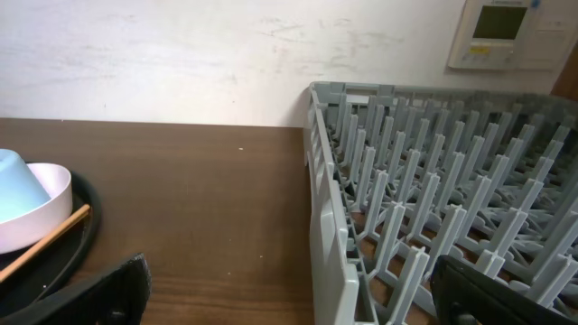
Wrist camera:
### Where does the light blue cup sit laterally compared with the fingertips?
Left: 27.7 cm.

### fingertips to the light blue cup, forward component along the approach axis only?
18.9 cm.

